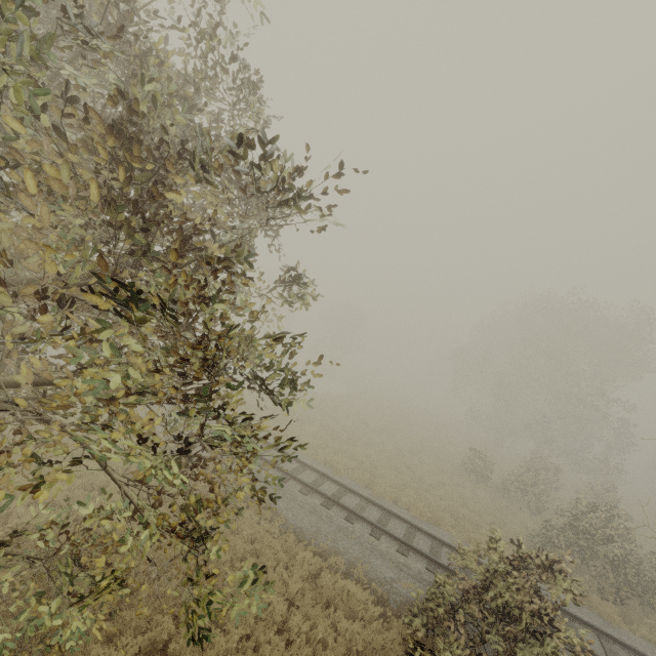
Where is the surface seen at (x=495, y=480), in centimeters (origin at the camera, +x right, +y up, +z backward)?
(1194, -1085, -2338)

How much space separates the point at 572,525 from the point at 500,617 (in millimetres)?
9609

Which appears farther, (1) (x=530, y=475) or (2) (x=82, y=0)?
(1) (x=530, y=475)

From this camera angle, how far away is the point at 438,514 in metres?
14.2

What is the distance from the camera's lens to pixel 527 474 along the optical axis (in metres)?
20.5

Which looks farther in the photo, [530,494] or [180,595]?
[530,494]

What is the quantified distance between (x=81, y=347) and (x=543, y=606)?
10.6 m

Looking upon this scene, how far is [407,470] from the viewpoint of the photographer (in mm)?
19516

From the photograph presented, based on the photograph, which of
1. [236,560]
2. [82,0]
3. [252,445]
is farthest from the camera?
[236,560]

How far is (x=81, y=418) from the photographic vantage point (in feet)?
11.0

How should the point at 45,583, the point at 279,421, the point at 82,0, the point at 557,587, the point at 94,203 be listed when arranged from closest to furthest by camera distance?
the point at 94,203 < the point at 82,0 < the point at 45,583 < the point at 557,587 < the point at 279,421

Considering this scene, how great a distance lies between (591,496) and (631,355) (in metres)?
14.4

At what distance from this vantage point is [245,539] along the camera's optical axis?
32.4 ft

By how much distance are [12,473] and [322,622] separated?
8016 mm

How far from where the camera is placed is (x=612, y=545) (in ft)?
42.7

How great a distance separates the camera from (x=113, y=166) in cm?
301

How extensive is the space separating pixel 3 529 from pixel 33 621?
4.67 m

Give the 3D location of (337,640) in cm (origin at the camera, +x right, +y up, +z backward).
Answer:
(22, -719, -756)

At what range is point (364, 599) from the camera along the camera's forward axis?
28.8ft

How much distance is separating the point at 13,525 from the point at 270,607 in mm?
5950
